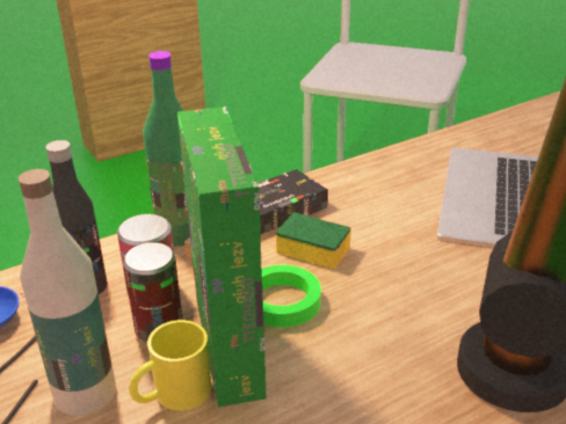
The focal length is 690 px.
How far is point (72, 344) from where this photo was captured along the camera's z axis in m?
0.746

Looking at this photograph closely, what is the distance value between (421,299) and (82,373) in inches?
18.59

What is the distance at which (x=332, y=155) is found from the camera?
2.671m

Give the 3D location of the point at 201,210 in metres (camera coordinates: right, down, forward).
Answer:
(-0.079, -0.002, 0.665)

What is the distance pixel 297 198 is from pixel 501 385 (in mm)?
468

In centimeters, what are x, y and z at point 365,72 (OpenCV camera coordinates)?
(25.4, -43.0, 214.6)

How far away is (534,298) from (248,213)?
1.021ft

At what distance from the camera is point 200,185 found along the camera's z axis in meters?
0.669

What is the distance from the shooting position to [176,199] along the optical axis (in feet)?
3.445

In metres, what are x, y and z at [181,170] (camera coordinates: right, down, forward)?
(-0.152, -0.062, 1.028)

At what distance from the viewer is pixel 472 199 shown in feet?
3.875

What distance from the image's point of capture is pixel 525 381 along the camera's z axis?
0.798 m

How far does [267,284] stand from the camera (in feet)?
3.285

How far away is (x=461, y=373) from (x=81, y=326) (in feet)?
1.480

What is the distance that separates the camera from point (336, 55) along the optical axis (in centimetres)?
228.3

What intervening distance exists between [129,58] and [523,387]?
2.076m

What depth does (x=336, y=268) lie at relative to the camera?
104.2 centimetres
